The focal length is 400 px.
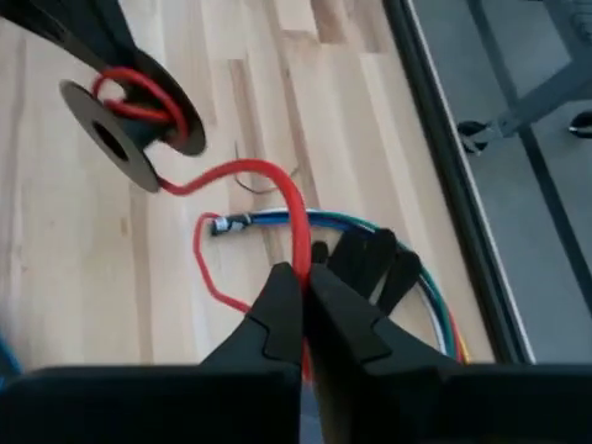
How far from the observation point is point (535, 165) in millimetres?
1630

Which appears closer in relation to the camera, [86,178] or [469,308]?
[86,178]

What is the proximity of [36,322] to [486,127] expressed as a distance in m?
1.477

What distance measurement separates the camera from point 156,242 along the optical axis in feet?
1.104

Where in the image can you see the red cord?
(297, 220)

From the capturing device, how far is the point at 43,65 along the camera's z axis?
0.357 metres

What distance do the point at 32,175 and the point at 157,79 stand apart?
0.700 ft

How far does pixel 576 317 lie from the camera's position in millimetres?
1464

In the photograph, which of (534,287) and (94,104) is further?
(534,287)

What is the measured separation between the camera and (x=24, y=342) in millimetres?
285

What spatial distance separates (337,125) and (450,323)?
0.737 ft

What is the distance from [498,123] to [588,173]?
0.598 meters

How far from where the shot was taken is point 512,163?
1.599m

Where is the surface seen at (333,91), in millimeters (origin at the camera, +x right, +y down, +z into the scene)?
(40, -143, 441)

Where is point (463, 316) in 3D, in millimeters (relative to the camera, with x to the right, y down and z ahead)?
(157, 90, 394)

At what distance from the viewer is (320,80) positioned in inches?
17.38

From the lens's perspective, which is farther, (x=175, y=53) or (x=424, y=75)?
(x=424, y=75)

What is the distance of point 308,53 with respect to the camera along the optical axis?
0.449 meters
